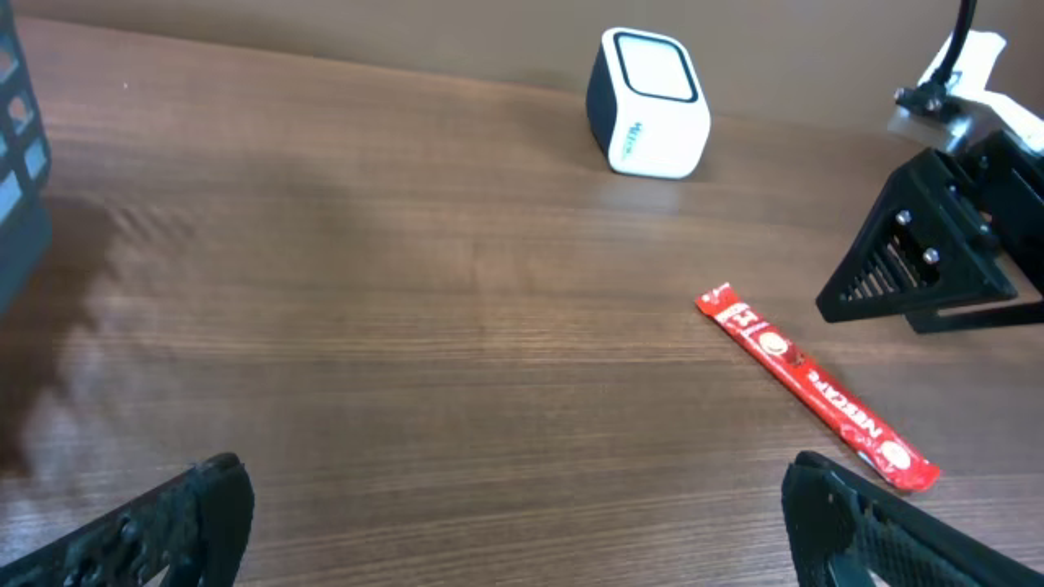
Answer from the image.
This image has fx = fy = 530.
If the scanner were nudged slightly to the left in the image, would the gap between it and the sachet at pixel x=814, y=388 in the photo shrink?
No
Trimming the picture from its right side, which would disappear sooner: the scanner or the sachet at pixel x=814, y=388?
The sachet
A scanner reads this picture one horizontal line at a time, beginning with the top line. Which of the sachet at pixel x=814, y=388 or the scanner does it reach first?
The scanner
